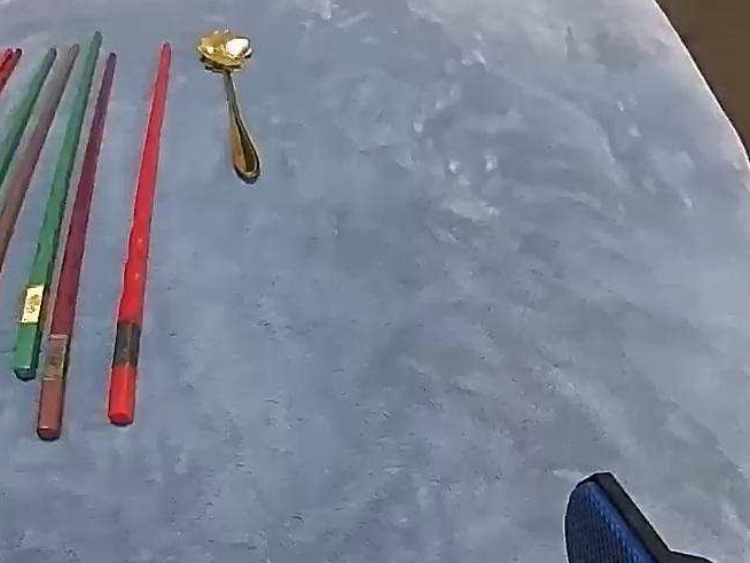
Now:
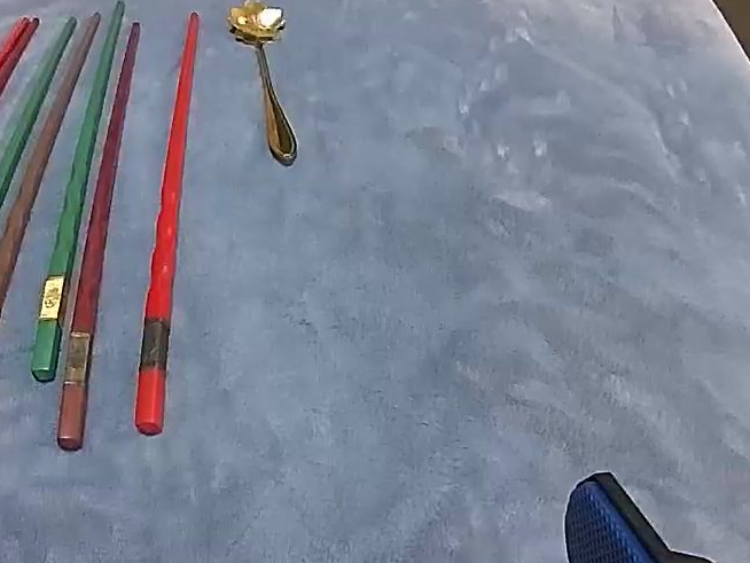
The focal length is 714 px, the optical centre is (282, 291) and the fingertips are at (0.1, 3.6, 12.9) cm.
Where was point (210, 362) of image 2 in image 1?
[176, 359]
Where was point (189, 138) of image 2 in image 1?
[160, 157]
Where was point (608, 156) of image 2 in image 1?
[556, 167]
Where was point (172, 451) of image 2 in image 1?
[140, 438]
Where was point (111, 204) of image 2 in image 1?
[88, 219]
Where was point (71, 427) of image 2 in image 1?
[49, 418]
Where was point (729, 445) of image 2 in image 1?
[672, 431]
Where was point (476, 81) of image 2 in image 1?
[431, 101]
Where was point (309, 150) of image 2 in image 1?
[271, 168]
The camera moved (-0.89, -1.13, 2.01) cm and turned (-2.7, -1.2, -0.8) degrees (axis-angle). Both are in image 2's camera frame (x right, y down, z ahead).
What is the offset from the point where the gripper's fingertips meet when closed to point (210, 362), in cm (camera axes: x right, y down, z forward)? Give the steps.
Same point in image 1: (176, 359)
Lens distortion: small
With the camera's turn undone = (176, 359) rotated by (2.7, 1.2, 0.8) degrees = (191, 324)
Shift in y = 324 - 362 = -38 px
Pixels from centre = 324 - 291 = 33 px
Depth = (focal length * move down - pixels from centre * move ahead) / shift = (714 * (-1.13) - 33 * 2.01) / (-38) = (-806.82 - 66.33) / (-38) = -873.15 / (-38) = 23.0 cm
Right of the camera = (x - centre x) * depth / focal length = (210 - 282) * 23.0 / 714 = -2.3 cm
Down from the camera = (y - centre y) * depth / focal length = (362 - 291) * 23.0 / 714 = 2.3 cm
Offset = (right, down, depth) - fingertips = (-2.3, 2.3, 23.0) - (0.1, 3.6, 12.9) = (-2.4, -1.3, 10.1) cm
Would closing now pinch that exact spot? no
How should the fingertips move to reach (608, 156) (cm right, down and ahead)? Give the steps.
Same point in image 1: (556, 167)
Lens distortion: too large to triangulate
Estimated depth ≈ 29.7 cm
Right of the camera ≈ 14.9 cm
Down from the camera ≈ -6.2 cm
Offset = (right, down, depth) - fingertips = (14.9, -6.2, 29.7) - (0.1, 3.6, 12.9) = (14.8, -9.8, 16.8) cm
Would closing now pinch that exact spot? no
